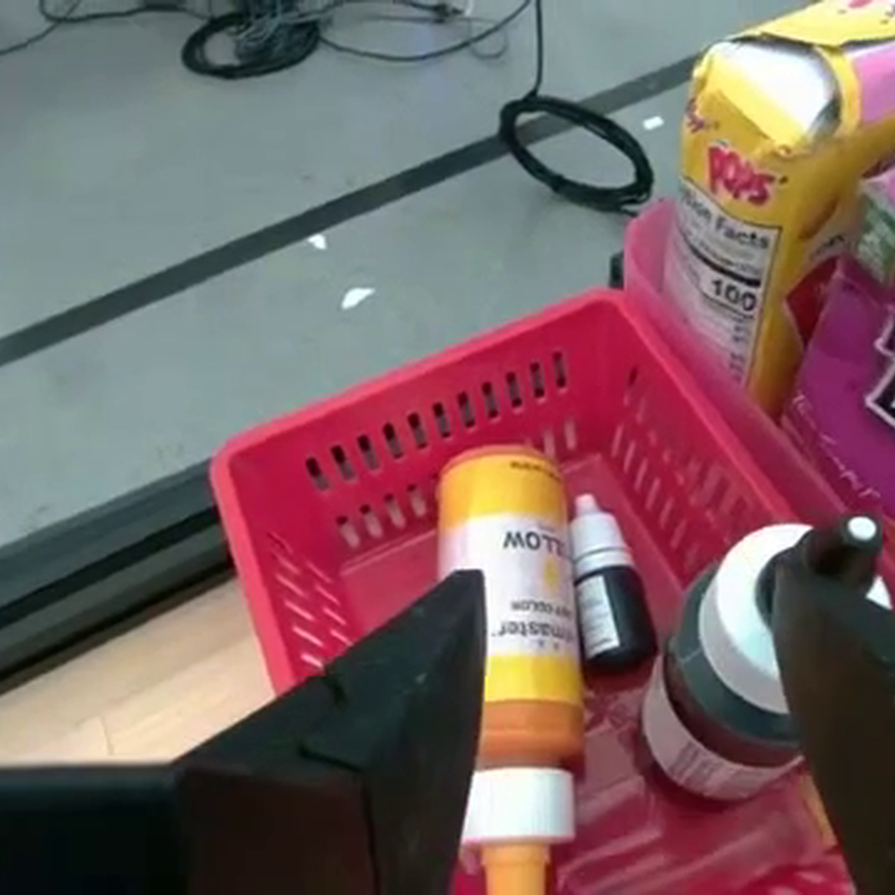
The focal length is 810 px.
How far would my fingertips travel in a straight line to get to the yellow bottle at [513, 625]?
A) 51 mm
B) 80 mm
B) 80 mm
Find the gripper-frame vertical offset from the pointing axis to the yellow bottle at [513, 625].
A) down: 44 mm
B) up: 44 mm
A) down: 44 mm
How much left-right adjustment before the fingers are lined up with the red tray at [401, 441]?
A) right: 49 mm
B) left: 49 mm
B) left: 49 mm
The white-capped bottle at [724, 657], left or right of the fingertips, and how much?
Right: 16 mm
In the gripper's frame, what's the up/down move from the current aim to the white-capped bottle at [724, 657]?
Down: 15 mm
